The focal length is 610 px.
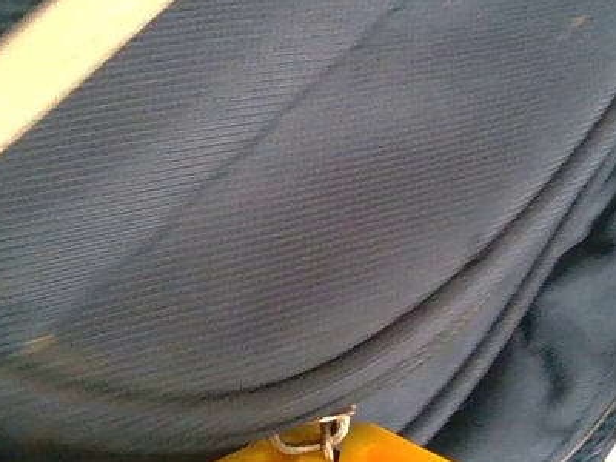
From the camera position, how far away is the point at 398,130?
0.090 metres

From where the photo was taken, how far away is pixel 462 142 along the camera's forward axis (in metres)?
0.093

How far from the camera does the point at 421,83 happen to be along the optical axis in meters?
0.091

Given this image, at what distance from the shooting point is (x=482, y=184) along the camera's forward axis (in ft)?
0.308

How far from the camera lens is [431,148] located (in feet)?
0.301

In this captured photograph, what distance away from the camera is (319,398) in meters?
0.083
